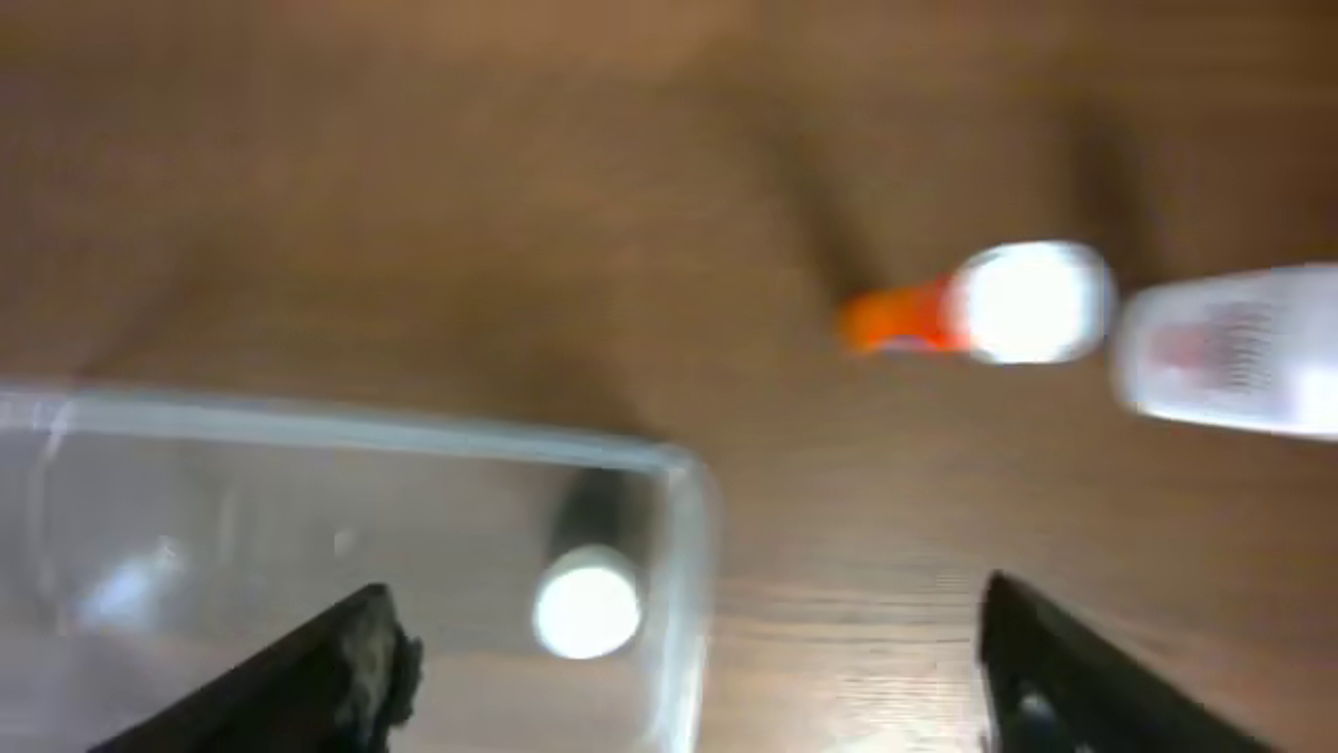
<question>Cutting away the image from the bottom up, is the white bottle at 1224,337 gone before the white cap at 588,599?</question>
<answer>no</answer>
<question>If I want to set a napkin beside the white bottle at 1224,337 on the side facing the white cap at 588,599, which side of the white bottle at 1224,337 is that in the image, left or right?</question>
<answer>left</answer>
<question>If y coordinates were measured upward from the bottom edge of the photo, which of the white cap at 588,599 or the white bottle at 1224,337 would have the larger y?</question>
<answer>the white bottle</answer>
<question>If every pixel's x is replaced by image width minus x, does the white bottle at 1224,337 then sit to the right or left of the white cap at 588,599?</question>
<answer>left</answer>
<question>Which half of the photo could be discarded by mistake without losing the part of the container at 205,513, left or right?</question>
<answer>right</answer>
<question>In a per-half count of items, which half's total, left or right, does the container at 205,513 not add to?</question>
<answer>right</answer>
